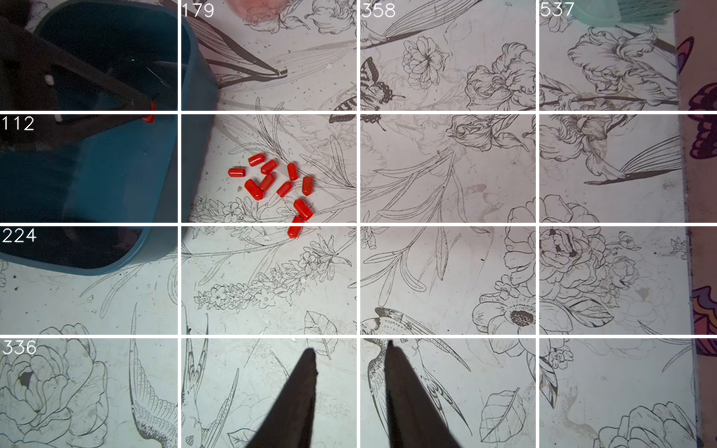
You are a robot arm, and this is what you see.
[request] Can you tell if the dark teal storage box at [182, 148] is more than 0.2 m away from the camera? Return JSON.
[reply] {"answer": true}
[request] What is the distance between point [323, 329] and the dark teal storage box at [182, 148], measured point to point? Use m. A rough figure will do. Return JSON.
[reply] {"answer_m": 0.22}
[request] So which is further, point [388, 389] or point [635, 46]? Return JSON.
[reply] {"answer": "point [635, 46]"}
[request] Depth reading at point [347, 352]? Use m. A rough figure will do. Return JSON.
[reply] {"answer_m": 0.26}
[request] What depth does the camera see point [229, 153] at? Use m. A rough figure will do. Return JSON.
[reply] {"answer_m": 0.29}
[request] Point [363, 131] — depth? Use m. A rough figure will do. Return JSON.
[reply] {"answer_m": 0.29}
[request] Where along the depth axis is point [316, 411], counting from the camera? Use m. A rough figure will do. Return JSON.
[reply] {"answer_m": 0.25}
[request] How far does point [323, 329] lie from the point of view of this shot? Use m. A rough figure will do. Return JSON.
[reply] {"answer_m": 0.26}
